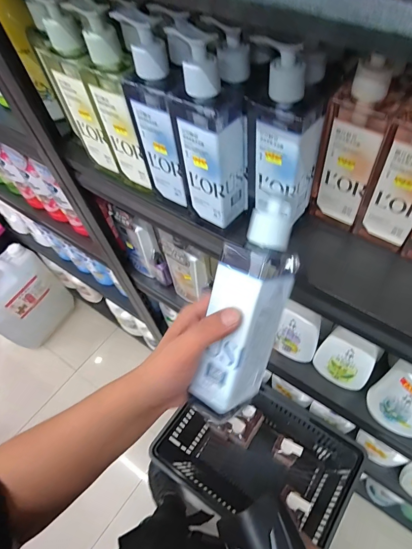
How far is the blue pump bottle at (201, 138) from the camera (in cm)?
38.1
